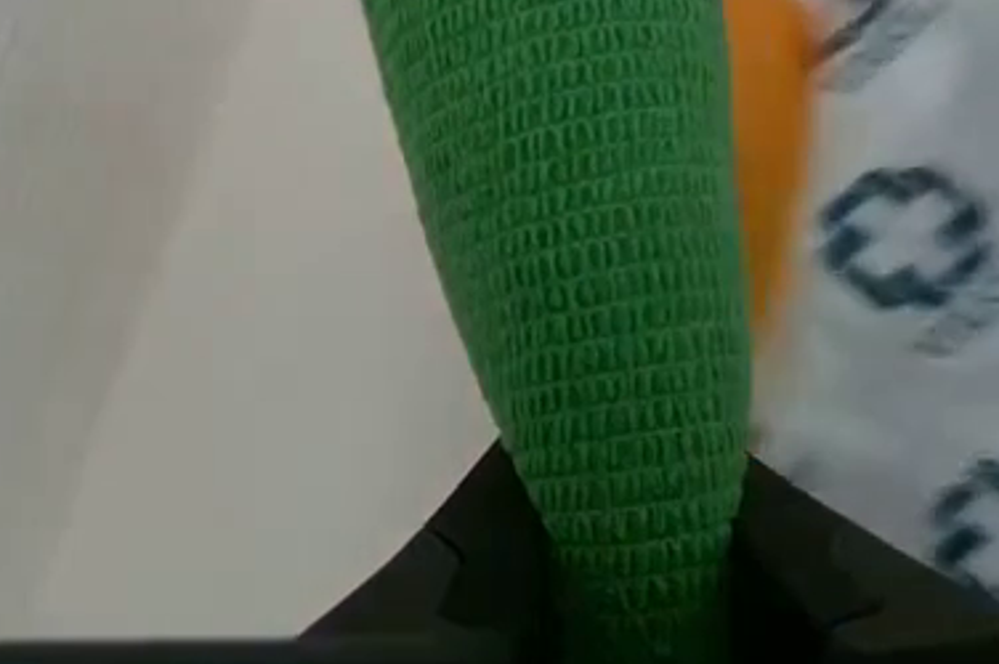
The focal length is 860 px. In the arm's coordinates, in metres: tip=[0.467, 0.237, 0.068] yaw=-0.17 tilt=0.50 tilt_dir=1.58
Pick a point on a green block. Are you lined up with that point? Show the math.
Green block: pixel (564, 205)
Where the gripper would land: (595, 442)
Offset right in the picture: about -0.002 m
Offset up in the picture: about 0.021 m
Picture right, in the arm's axes = (cos(yaw), sin(yaw)) = (cos(-0.17), sin(-0.17)) = (0.986, -0.169)
Picture up, in the arm's axes = (-sin(yaw), cos(yaw)) = (0.169, 0.986)
Move = offset right * picture right + offset up * picture up = -0.002 * (0.986, -0.169) + 0.021 * (0.169, 0.986) = (0.002, 0.021) m
New position = tip + move = (0.467, 0.237) + (0.002, 0.021) = (0.469, 0.258) m
Length of the move = sqrt(0.002^2 + 0.021^2) = 0.021 m
Lined up (within 0.02 m)? 0.021 >= 0.02, so no
